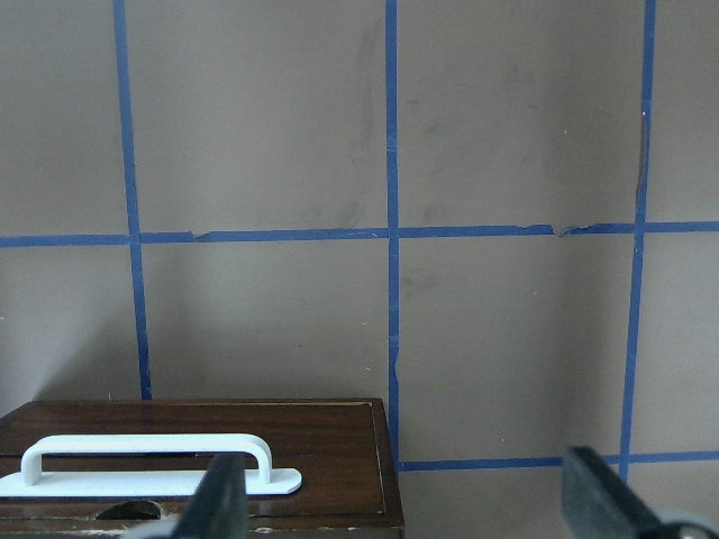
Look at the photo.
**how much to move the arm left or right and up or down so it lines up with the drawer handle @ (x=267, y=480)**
3.0 inches left, 4.1 inches down.

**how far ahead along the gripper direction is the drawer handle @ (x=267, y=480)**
Approx. 7.4 inches.

